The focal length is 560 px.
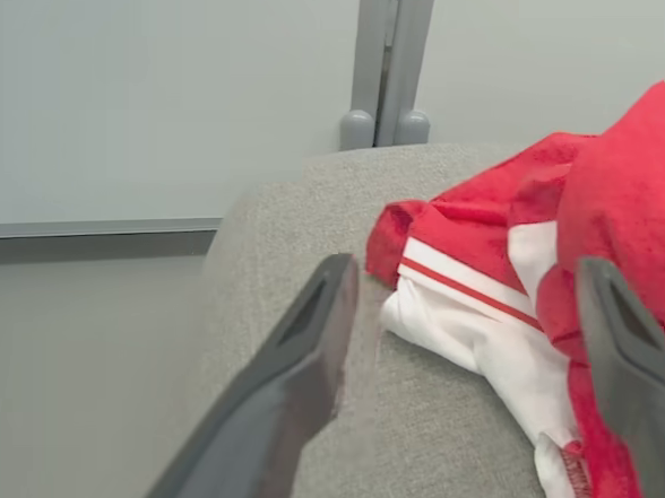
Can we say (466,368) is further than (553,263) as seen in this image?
Yes

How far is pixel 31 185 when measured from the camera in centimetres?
67.9

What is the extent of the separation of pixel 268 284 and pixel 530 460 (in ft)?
0.549

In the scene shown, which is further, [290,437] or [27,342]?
[27,342]

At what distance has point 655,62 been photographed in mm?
655

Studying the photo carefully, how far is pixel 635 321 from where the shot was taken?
0.269ft

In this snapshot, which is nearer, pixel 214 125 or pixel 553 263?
pixel 553 263

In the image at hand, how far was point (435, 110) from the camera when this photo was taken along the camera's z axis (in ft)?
2.224

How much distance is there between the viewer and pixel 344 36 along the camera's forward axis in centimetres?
60.2

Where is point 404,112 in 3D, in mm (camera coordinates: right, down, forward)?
(88, -168, 671)

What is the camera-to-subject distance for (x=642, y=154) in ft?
0.538

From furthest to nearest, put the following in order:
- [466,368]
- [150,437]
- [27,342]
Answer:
[27,342], [150,437], [466,368]

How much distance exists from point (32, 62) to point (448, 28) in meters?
0.423

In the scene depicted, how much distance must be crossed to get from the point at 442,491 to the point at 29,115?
0.586m

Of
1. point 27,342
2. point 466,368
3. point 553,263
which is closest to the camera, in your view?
point 553,263

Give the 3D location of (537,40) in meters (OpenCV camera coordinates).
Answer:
(0.245, -0.253, 0.625)

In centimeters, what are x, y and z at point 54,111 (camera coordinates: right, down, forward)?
(-28.0, -14.3, 62.3)

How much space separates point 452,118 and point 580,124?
7.48 inches

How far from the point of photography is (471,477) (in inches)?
8.36

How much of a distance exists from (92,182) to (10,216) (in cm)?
10.3

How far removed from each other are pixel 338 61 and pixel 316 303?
1.868 ft

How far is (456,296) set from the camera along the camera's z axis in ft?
0.773

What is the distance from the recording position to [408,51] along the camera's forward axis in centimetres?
62.2
